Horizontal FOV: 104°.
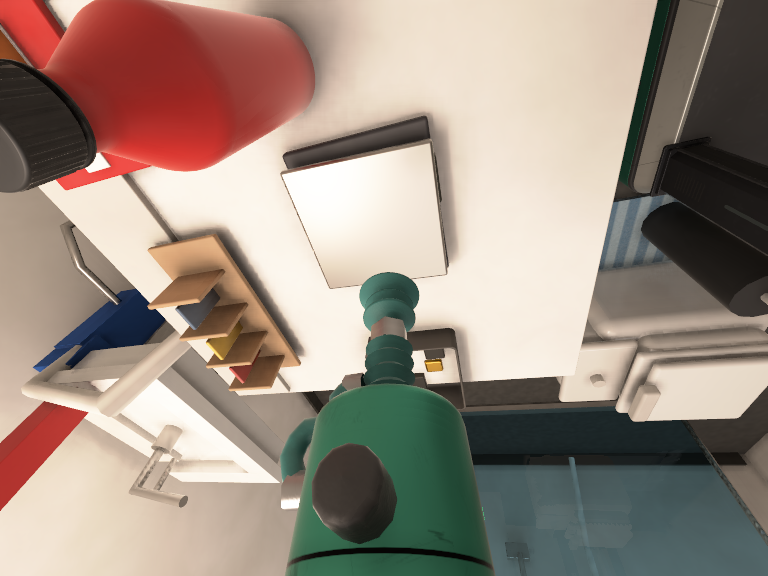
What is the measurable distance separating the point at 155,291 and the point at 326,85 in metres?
0.36

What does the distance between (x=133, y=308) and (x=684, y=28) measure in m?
1.63

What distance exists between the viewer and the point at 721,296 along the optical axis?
855 mm

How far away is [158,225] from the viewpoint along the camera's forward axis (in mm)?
351

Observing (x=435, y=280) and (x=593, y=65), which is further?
(x=435, y=280)

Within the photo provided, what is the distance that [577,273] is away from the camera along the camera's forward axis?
0.35m

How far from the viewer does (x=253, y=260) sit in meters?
0.38

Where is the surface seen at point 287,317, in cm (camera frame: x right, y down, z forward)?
(-14.3, 4.4, 44.5)

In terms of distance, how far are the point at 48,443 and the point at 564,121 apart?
100.0 cm

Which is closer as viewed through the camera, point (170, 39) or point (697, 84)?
point (170, 39)

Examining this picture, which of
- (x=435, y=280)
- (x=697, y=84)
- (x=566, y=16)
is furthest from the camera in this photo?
(x=697, y=84)

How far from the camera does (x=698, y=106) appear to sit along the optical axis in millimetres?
732

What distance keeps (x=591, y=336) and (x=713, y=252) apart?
1.365ft

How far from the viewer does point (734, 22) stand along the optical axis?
63.7 centimetres

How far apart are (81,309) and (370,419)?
1297 mm

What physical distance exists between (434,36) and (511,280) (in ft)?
0.84

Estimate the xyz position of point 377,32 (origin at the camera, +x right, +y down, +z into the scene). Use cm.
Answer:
(-0.5, -19.7, 23.1)

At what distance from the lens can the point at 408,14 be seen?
0.22 meters

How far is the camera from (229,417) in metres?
0.85

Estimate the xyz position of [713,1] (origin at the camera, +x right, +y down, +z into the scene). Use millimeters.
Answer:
(688, -598, 627)

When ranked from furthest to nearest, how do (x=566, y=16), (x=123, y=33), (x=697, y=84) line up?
(x=697, y=84) > (x=566, y=16) > (x=123, y=33)

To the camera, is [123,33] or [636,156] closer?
[123,33]

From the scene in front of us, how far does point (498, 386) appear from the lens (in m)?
1.94
